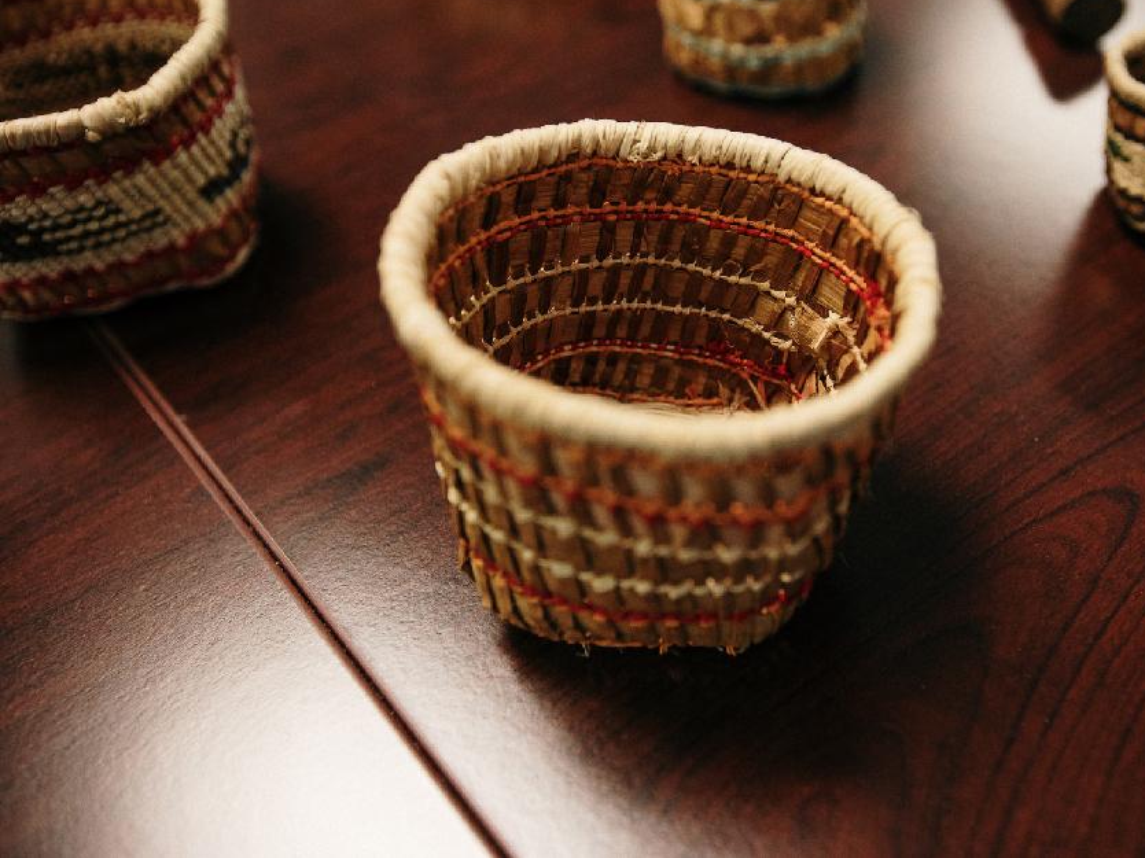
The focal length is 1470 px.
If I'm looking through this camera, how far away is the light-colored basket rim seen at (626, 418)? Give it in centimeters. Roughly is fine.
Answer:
21 centimeters.
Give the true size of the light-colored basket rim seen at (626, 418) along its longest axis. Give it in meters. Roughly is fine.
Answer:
0.09 meters.
